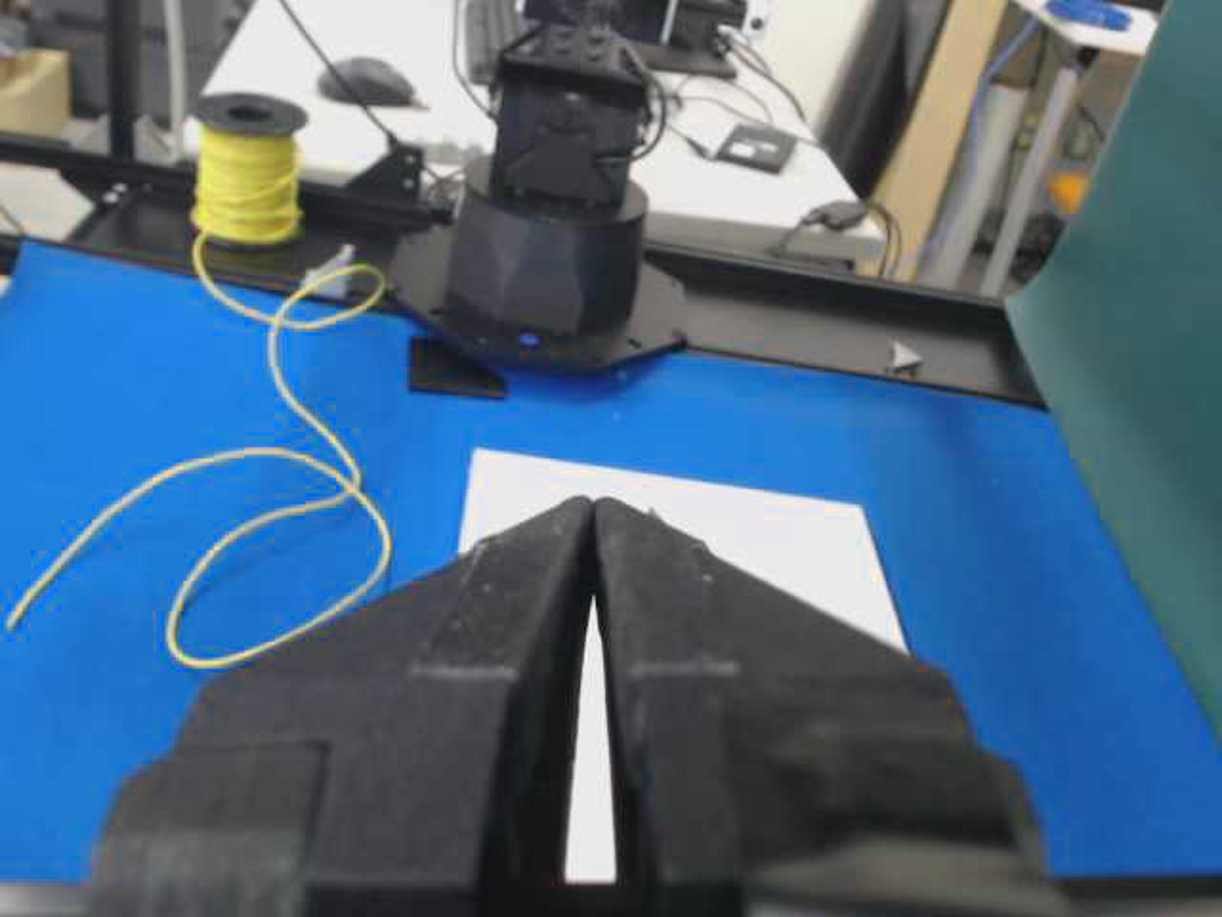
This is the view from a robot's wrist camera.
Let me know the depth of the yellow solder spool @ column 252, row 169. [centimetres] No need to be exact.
About 79 cm from the camera.
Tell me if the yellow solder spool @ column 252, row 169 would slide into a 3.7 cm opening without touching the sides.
nope
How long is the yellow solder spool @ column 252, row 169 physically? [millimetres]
close to 99 mm
